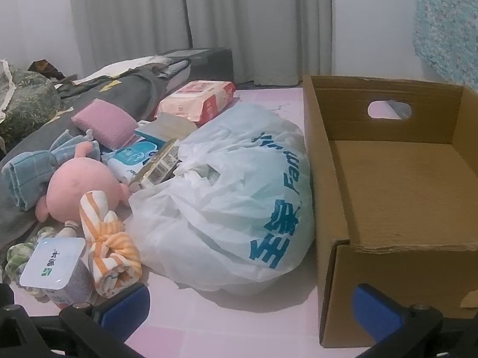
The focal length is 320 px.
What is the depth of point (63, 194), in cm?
33.7
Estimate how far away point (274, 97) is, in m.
0.735
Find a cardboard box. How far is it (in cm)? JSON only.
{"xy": [445, 207], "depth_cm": 35.5}
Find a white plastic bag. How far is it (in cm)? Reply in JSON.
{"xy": [232, 222], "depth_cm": 24.8}
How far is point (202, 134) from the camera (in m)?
0.342
